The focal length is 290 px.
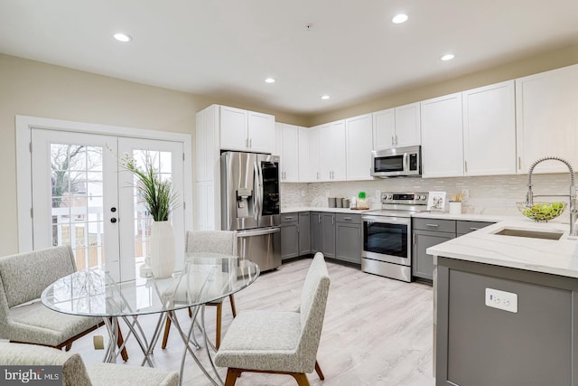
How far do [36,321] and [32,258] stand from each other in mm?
447

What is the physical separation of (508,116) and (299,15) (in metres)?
2.59

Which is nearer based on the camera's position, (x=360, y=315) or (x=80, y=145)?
(x=360, y=315)

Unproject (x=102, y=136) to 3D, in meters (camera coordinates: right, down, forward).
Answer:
(-2.28, -0.70, 3.51)

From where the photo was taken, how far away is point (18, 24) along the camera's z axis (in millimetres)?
2432

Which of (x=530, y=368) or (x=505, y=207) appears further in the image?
(x=505, y=207)

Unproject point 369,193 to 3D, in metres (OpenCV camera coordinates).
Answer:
(1.36, 0.02, 4.84)

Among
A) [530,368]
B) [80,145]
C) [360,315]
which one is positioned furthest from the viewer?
[80,145]

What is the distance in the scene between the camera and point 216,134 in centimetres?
394

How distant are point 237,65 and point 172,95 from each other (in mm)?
1273

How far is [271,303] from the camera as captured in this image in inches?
124

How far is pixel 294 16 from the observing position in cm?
241

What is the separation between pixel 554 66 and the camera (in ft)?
10.1

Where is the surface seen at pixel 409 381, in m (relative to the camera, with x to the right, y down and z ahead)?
(0.78, 1.22, 1.87)

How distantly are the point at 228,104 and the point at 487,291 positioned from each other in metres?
4.19

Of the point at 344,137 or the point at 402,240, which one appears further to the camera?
the point at 344,137

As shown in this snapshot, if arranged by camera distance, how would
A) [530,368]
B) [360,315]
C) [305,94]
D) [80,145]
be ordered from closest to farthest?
[530,368]
[360,315]
[80,145]
[305,94]

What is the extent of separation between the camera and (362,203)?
4676mm

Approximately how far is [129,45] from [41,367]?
2965 millimetres

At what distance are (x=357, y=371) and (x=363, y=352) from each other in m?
0.24

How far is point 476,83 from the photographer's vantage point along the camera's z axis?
11.9 ft

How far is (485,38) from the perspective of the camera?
2787 mm

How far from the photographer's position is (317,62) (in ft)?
10.8
